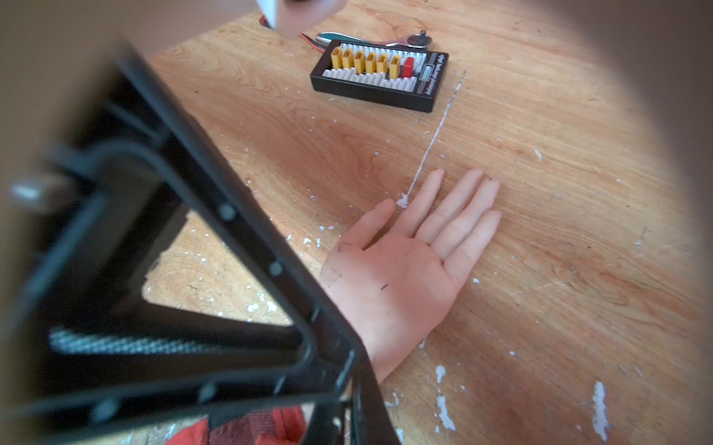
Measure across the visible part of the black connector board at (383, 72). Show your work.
True size ≈ 14.1 cm
Edge pixels: (319, 60), (440, 83)
Size in pixels = sqrt((440 - 319)^2 + (83 - 60)^2) = 123 px
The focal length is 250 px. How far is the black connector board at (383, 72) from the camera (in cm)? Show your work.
Distance from the camera = focal length * true size / size in pixels = 250 * 14.1 / 123 = 28.7 cm
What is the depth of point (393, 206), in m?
0.221
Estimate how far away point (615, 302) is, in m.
0.170
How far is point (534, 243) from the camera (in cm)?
19.3
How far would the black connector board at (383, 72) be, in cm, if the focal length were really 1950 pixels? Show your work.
Distance from the camera = focal length * true size / size in pixels = 1950 * 14.1 / 123 = 223.5 cm
